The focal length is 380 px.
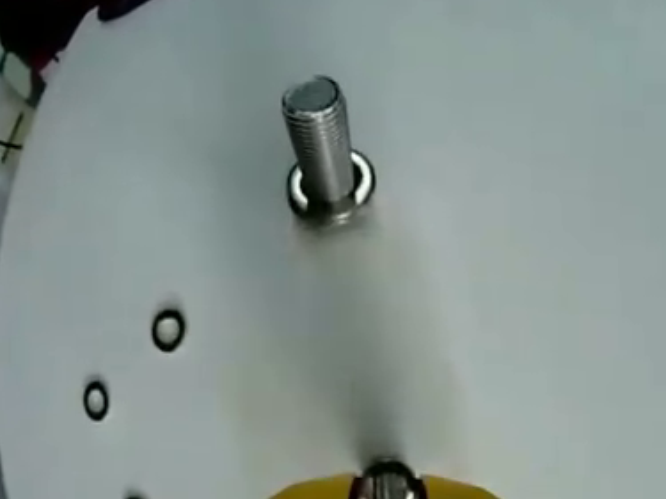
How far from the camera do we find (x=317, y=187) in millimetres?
135

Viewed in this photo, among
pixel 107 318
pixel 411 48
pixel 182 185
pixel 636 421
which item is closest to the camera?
pixel 636 421

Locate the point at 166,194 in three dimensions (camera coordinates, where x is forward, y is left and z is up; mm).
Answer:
(178, 85, 30)

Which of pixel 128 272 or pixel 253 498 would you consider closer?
pixel 253 498

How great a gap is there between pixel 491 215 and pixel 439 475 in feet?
0.35

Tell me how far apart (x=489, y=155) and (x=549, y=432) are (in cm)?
12.6

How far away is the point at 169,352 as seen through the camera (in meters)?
0.15

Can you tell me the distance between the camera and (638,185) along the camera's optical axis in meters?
0.15

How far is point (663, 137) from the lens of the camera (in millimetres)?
165

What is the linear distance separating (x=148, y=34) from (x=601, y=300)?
364mm

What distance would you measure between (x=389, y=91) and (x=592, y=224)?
0.12m

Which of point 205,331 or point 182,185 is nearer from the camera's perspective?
point 205,331

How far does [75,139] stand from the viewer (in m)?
0.21

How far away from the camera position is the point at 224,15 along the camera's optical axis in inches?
9.64

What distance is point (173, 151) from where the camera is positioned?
0.622ft

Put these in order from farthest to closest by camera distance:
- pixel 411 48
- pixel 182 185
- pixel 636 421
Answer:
1. pixel 411 48
2. pixel 182 185
3. pixel 636 421

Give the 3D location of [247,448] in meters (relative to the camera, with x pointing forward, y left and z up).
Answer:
(0.127, 0.034, -0.074)

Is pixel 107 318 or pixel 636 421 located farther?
pixel 107 318

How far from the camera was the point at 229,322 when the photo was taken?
0.15 meters

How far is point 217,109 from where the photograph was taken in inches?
7.78

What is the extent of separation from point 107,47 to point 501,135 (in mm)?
334

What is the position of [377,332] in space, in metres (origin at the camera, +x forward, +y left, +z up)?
(0.139, -0.017, -0.031)

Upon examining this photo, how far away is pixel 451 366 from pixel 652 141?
0.19m
